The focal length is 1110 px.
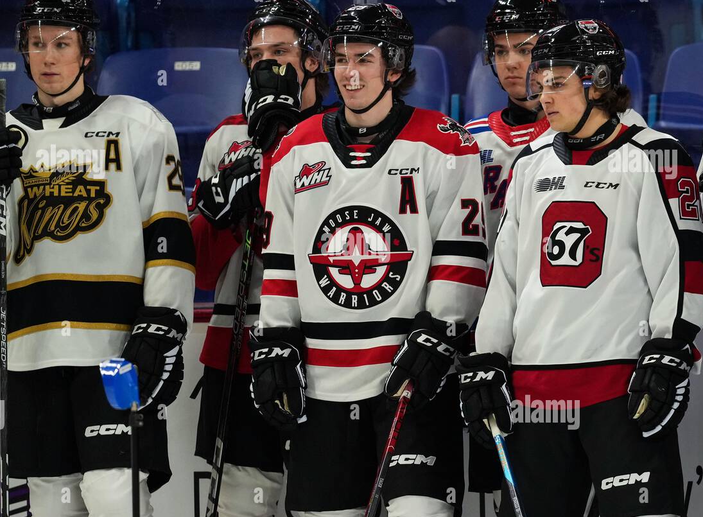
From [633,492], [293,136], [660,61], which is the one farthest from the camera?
[660,61]

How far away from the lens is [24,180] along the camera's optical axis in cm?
286

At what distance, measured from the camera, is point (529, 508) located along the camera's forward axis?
251cm

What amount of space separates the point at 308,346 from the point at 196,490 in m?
0.81

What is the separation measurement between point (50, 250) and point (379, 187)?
86 centimetres

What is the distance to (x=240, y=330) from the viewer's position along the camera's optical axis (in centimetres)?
297

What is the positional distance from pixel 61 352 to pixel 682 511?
153cm

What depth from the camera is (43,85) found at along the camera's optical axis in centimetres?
290

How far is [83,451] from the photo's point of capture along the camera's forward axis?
2738 mm

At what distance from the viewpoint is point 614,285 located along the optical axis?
8.25 feet

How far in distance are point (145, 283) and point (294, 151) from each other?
511mm

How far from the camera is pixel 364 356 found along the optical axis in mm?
2678

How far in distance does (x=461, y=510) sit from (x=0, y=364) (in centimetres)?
121

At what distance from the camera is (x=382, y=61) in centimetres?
282

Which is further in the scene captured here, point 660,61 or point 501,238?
point 660,61

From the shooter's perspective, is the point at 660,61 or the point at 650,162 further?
the point at 660,61

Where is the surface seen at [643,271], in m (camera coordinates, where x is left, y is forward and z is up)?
(-0.67, 2.53, -0.03)

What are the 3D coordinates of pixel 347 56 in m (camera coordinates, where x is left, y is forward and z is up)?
(0.01, 2.81, 0.51)

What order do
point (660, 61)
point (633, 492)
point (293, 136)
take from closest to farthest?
1. point (633, 492)
2. point (293, 136)
3. point (660, 61)

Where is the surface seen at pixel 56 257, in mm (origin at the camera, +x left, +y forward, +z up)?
(753, 2833, 3)

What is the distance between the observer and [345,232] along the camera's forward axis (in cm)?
270

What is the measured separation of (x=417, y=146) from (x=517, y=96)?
51 cm

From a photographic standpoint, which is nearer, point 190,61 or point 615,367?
point 615,367
